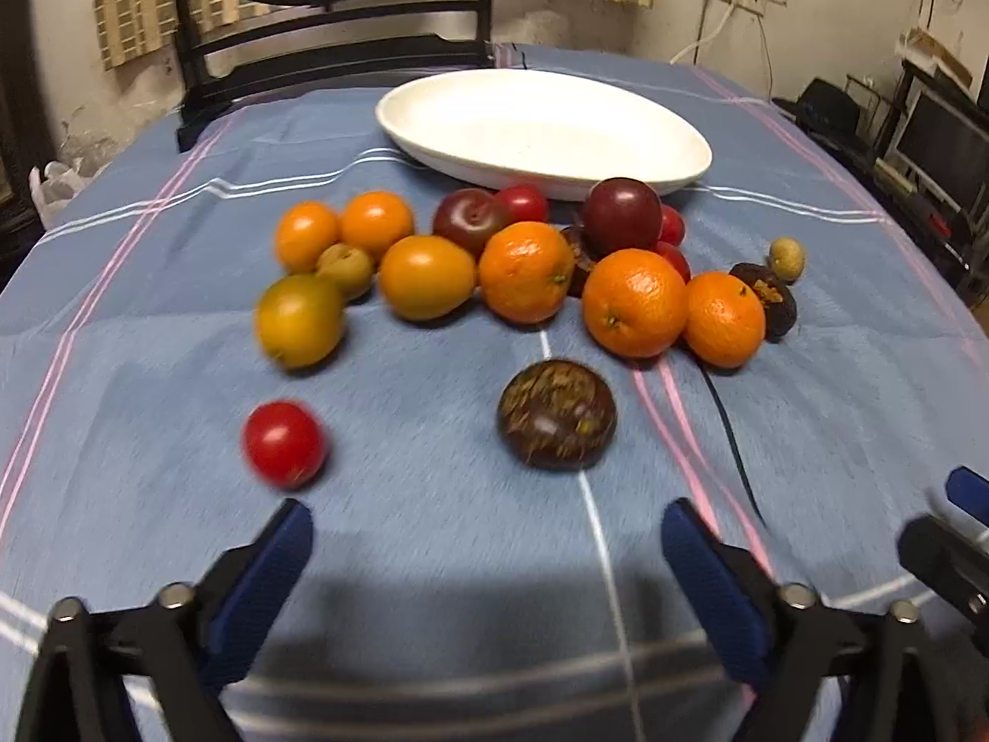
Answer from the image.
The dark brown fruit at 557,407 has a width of 4.1 centimetres.
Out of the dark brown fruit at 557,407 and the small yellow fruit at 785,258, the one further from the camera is the small yellow fruit.
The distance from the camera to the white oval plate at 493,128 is 31.6 centimetres.
